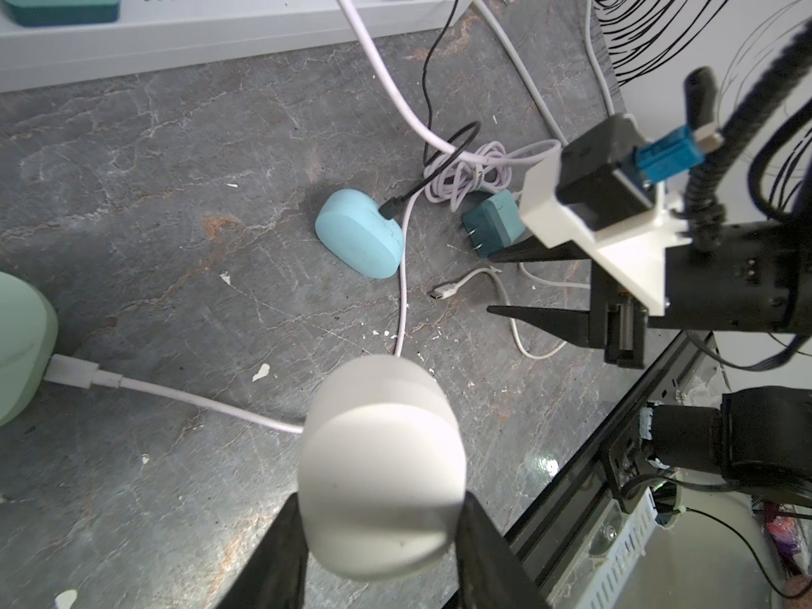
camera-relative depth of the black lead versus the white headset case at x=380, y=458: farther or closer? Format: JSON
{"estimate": "farther"}
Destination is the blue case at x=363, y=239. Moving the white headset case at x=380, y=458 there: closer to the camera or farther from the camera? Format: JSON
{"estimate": "farther"}
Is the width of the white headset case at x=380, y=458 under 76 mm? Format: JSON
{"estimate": true}
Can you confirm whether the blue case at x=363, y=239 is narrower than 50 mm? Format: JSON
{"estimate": true}
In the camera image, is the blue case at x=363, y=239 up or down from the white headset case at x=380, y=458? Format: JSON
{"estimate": "up"}
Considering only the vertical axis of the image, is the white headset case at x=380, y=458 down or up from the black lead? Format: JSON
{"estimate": "down"}
